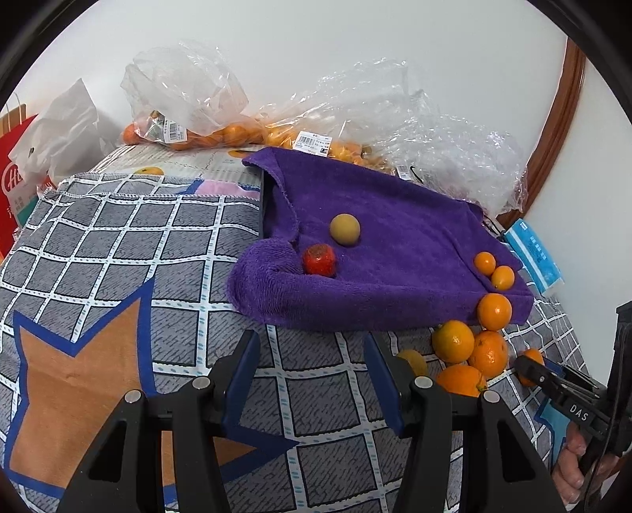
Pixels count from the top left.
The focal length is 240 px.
Determine the distance from the purple terry towel at [409, 273] to the round yellow fruit at [345, 227]. Tell me briefly. approx 7 cm
What's the camera's distance to the purple terry towel? Tell me briefly. 21 cm or so.
